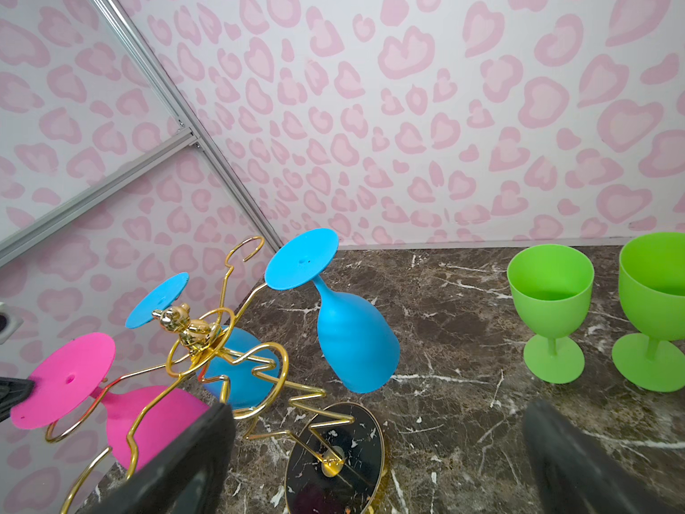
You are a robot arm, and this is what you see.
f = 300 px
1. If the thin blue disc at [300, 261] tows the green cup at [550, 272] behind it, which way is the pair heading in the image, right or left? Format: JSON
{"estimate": "left"}
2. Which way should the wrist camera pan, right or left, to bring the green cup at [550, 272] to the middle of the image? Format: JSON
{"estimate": "right"}
